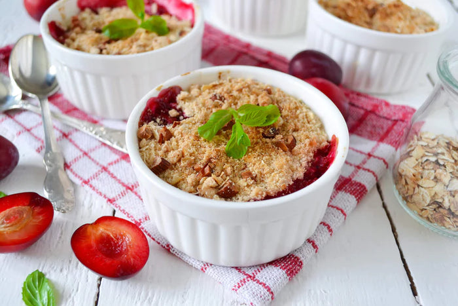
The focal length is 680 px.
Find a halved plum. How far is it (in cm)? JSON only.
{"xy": [111, 247], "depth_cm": 30.2}
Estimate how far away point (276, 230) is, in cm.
28.6
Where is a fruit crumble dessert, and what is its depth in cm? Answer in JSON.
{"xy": [210, 161], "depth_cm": 29.8}
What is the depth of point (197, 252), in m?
0.300
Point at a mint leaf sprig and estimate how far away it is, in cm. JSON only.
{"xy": [237, 128], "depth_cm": 29.9}
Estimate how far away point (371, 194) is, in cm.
34.4
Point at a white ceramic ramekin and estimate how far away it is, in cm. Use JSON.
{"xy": [239, 219], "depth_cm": 27.7}
